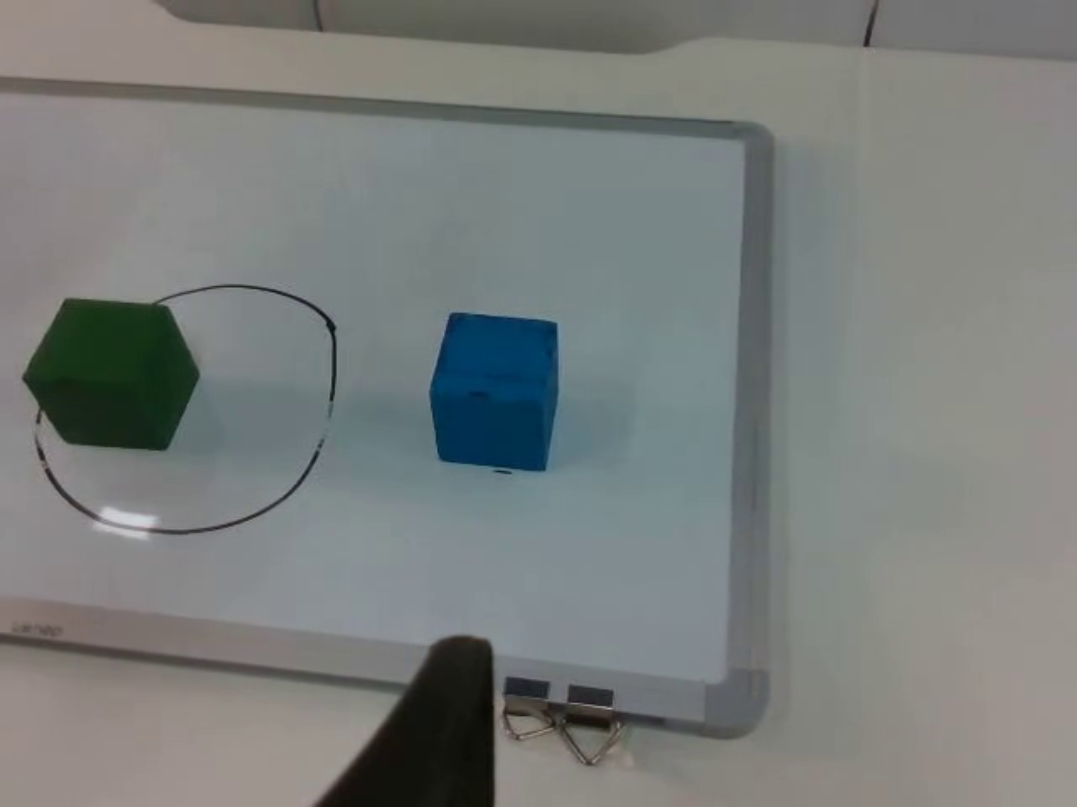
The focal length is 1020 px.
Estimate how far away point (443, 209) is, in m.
0.586
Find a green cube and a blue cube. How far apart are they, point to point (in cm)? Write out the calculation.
Green cube: pixel (110, 374), depth ~ 44.4 cm
Blue cube: pixel (495, 374), depth ~ 43.6 cm
Gap in the image plane ~ 16.6 cm
Depth gap = 44.4 - 43.6 = 0.8 cm
Straight-line distance = sqrt(gap in the image plane**2 + depth gap**2) = sqrt(16.6**2 + 0.8**2) = 16.6 cm
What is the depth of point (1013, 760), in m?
0.380
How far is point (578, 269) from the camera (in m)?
0.550
